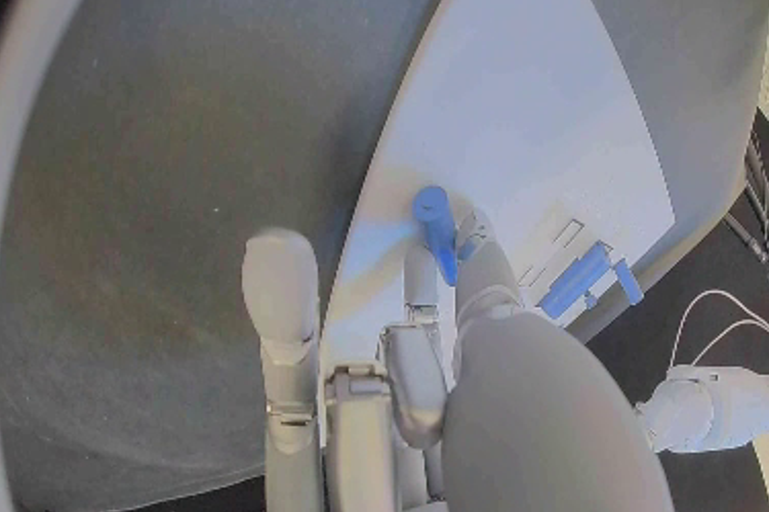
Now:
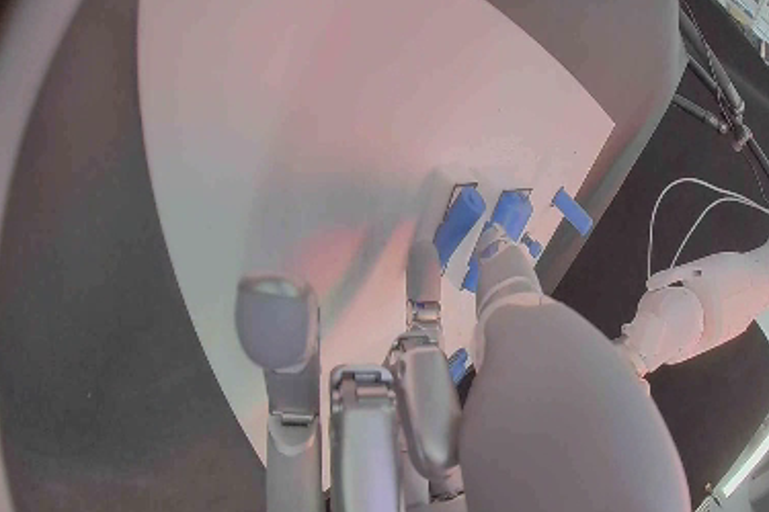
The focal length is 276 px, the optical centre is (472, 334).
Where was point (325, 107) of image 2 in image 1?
[531, 115]
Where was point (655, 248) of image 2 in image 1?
[680, 344]
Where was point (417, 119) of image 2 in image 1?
[569, 157]
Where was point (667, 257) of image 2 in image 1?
[690, 355]
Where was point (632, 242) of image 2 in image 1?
[659, 333]
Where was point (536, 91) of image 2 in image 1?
[637, 172]
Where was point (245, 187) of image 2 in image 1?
[463, 132]
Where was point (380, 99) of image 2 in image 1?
[559, 130]
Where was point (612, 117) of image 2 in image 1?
[675, 213]
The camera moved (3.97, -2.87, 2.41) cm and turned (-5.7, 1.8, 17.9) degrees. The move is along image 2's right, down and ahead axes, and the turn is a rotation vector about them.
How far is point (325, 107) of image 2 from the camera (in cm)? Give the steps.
Match in image 1: (531, 115)
Lens distortion: too large to triangulate
Depth ≈ 6.4 cm
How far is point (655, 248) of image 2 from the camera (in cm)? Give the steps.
Match in image 1: (680, 344)
Lens distortion: too large to triangulate
Depth ≈ 61.4 cm
